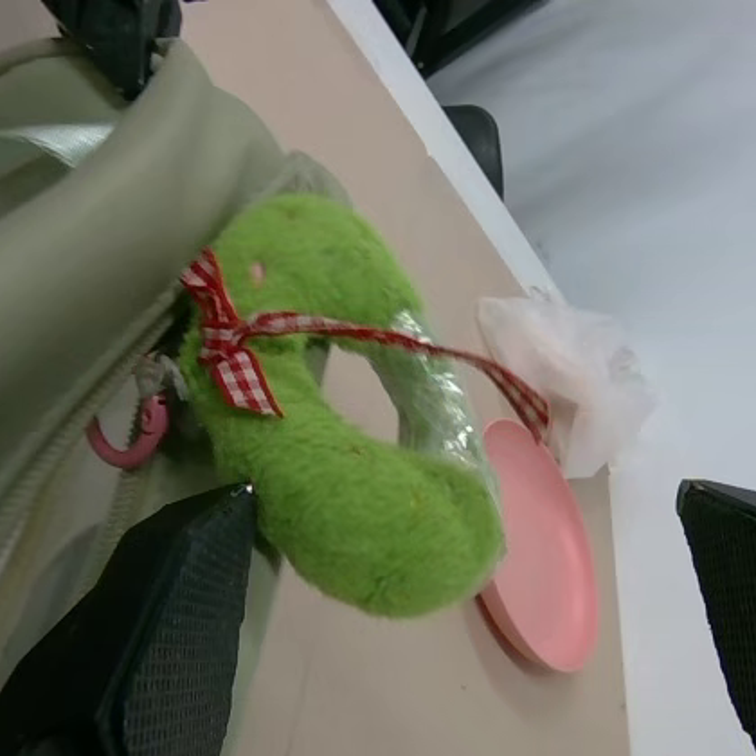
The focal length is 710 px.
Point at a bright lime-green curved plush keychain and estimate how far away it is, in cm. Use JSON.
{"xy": [387, 526], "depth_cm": 10.4}
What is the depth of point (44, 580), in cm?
9.6
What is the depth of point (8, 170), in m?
0.116
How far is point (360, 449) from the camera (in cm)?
10.9
